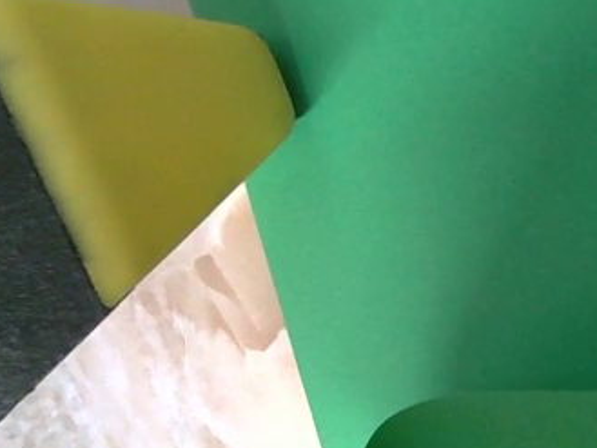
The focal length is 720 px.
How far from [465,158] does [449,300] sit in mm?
19

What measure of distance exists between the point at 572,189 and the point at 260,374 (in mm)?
83

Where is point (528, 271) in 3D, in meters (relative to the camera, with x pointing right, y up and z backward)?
(0.026, -0.005, -0.077)

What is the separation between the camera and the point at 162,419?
191 mm

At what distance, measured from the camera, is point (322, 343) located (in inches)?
4.57

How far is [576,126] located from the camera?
0.224 feet

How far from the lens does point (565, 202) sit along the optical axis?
0.235ft

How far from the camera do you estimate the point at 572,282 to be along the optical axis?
2.87 inches

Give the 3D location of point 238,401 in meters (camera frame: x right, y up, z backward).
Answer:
(-0.012, -0.037, -0.149)

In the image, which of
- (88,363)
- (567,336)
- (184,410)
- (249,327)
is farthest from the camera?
(88,363)

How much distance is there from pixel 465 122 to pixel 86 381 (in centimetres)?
19.5

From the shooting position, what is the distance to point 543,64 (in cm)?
7.0

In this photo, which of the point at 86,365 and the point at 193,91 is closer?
the point at 193,91

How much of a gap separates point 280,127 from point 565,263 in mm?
43

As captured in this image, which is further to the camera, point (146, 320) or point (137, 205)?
point (146, 320)

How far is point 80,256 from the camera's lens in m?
0.08

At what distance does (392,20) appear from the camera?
85 mm

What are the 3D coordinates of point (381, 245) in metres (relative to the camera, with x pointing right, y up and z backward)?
(0.011, -0.003, -0.097)

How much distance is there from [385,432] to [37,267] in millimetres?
46

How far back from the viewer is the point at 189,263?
0.15 m

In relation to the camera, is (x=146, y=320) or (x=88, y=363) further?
(x=88, y=363)

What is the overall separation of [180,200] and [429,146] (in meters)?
0.03

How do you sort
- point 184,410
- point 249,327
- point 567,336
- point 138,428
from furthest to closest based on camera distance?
point 138,428
point 184,410
point 249,327
point 567,336
